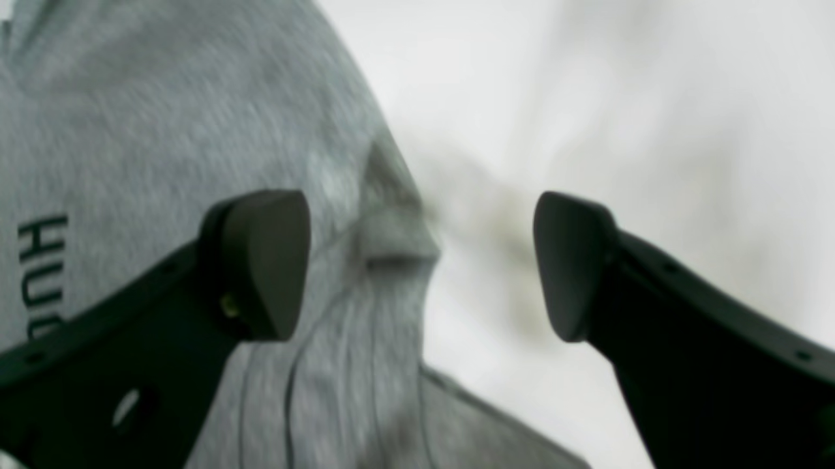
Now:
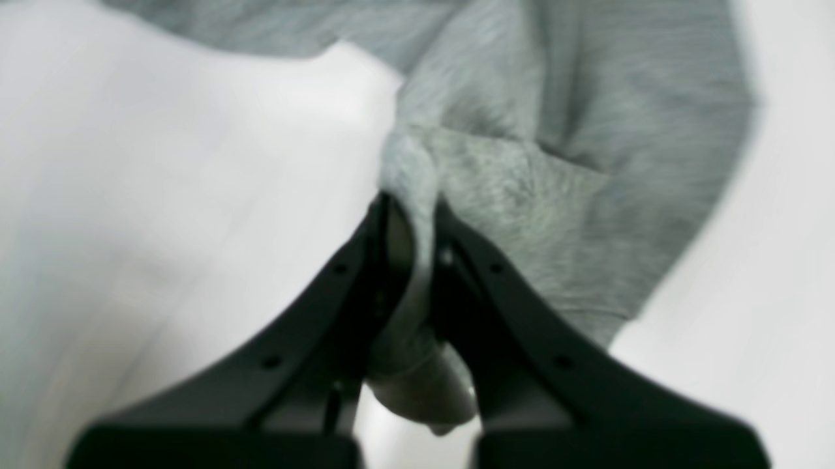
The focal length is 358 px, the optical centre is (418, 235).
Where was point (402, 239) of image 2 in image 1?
moved
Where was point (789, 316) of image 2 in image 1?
out of view
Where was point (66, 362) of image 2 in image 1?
out of view
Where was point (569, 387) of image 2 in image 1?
on the gripper
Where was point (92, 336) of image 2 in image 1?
out of view
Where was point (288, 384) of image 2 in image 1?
on the gripper
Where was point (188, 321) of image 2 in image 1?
out of view
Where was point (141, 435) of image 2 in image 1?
on the gripper
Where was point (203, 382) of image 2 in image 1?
on the gripper
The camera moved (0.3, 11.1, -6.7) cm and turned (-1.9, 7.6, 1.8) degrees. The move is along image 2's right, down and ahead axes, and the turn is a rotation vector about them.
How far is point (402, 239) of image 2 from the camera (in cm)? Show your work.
Same point in image 1: it moved, so can't triangulate
Estimated depth ~ 10.1 cm
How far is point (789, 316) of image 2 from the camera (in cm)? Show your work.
Same point in image 1: out of view, so can't triangulate
Estimated depth ~ 21.6 cm
